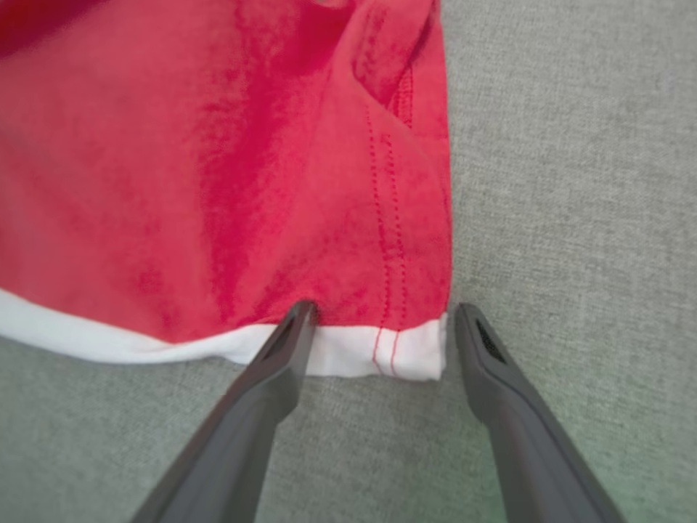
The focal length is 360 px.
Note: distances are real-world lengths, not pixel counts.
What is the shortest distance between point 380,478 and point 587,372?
0.058 m

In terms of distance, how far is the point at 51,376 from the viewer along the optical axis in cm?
12.7

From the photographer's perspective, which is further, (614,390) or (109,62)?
(109,62)

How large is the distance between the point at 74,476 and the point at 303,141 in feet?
0.419

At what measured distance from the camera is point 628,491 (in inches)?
2.89

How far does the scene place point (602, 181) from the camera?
0.091 meters

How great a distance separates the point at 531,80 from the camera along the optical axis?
0.106 meters

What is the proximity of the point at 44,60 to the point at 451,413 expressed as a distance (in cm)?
18.7

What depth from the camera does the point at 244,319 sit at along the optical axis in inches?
4.14

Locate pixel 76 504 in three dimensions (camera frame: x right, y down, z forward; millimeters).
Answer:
(-83, 75, 115)

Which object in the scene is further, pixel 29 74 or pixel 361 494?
pixel 29 74

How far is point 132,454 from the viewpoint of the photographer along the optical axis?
113 millimetres

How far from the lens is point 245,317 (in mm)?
105

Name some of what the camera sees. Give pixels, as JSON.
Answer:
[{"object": "garment", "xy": [178, 145]}]

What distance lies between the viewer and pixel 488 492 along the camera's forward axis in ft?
0.271

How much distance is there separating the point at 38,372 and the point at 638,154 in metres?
0.202

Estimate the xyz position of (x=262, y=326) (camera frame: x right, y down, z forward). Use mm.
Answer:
(-24, 18, 103)

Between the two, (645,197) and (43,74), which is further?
(43,74)
